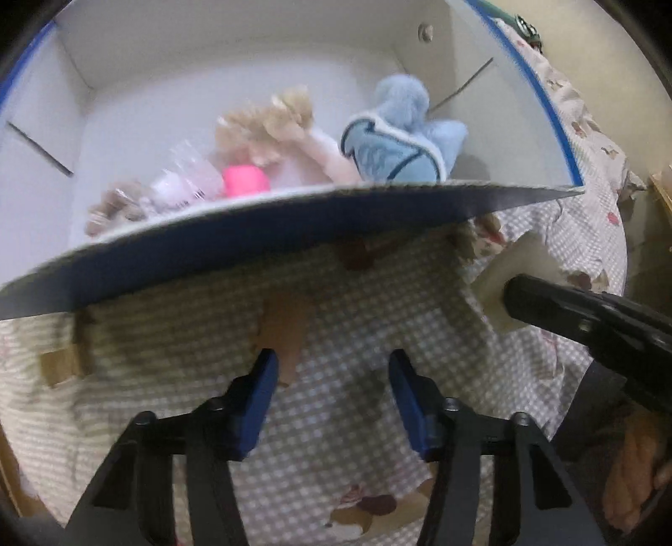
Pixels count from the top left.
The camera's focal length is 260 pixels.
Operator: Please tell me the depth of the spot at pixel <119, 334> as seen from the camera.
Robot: 11.3 cm
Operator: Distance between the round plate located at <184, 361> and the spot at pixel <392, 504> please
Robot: Not found
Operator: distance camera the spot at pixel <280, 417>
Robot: 11.8 cm
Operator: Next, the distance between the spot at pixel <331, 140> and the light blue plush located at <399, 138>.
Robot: 4.8 cm
